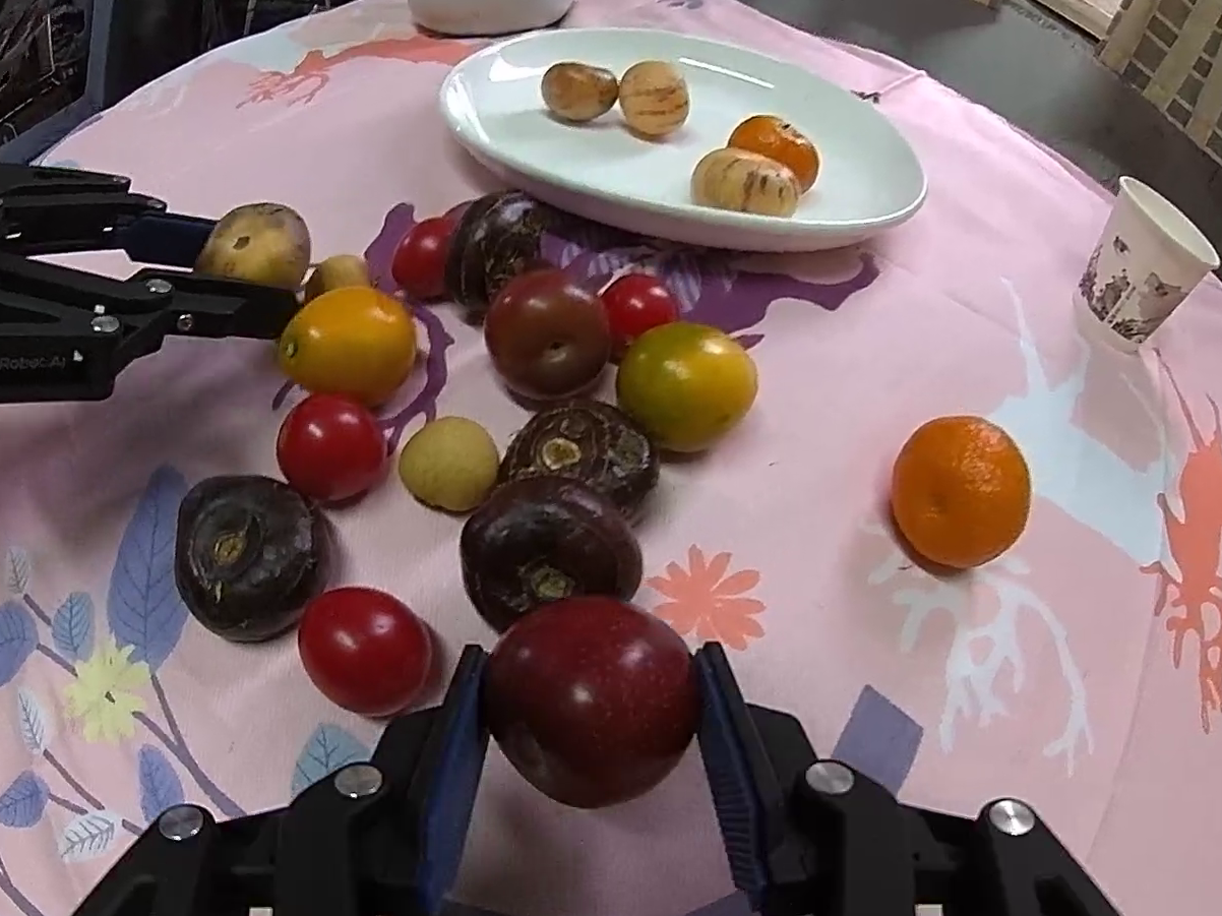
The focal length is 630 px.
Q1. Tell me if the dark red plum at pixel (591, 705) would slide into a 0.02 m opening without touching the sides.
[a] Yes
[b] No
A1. b

